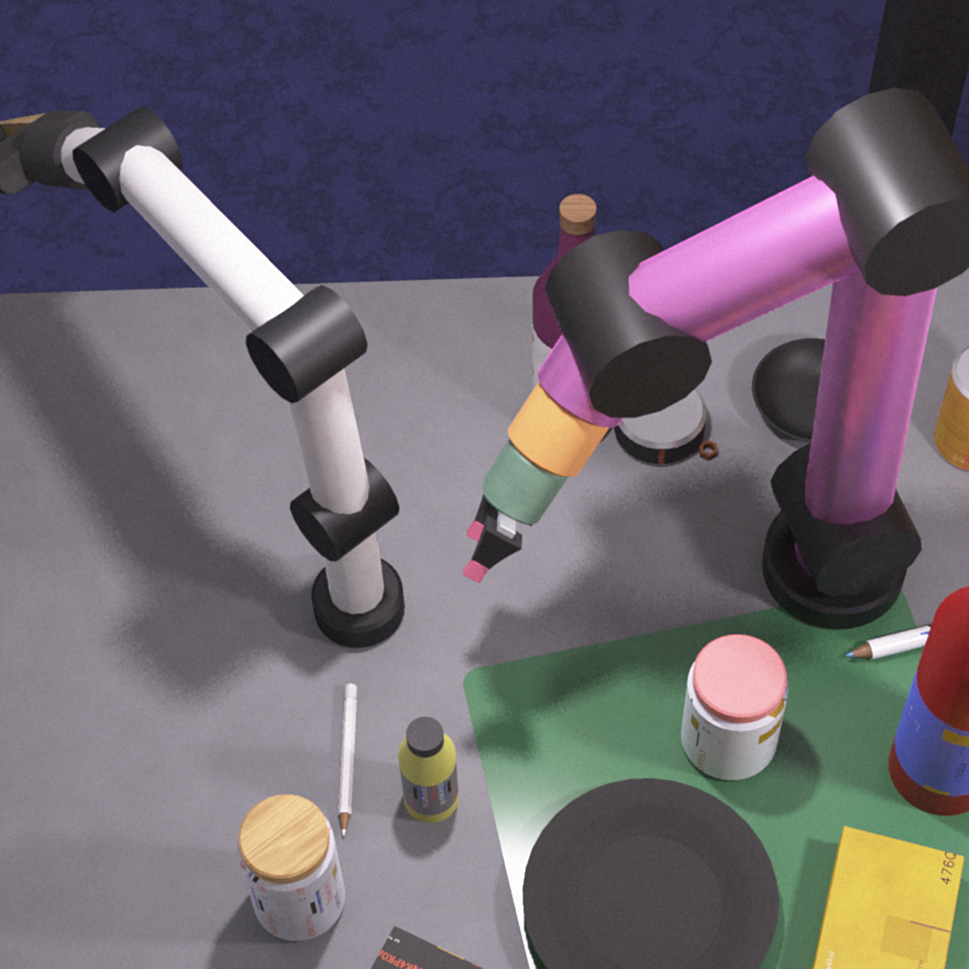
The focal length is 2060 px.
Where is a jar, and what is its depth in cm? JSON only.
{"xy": [291, 867], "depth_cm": 156.3}
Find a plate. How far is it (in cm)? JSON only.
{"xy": [649, 882], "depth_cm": 168.5}
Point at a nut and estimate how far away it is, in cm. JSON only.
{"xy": [708, 446], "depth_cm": 192.0}
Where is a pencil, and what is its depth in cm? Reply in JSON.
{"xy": [347, 755], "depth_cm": 174.8}
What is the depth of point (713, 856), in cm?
169.3
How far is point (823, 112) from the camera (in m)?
3.191
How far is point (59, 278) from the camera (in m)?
3.045
